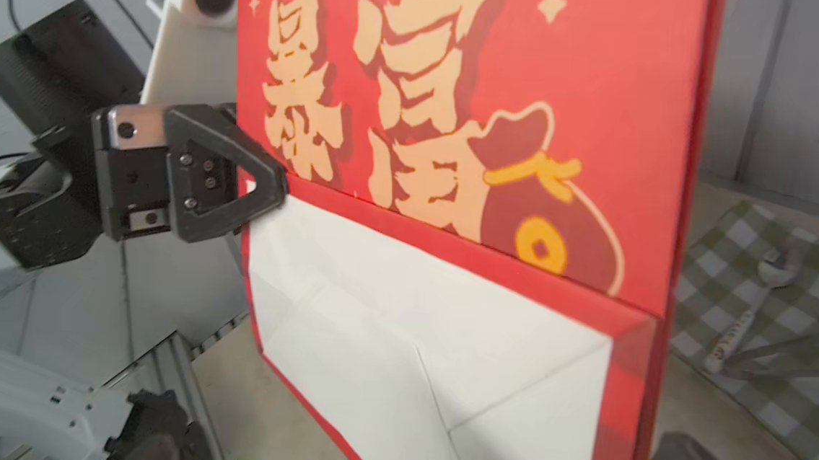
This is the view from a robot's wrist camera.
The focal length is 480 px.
How far from the tips of my gripper is the red paper bag at (487, 68)?
[1] 7.7 centimeters
[2] 14.2 centimeters
=> 1
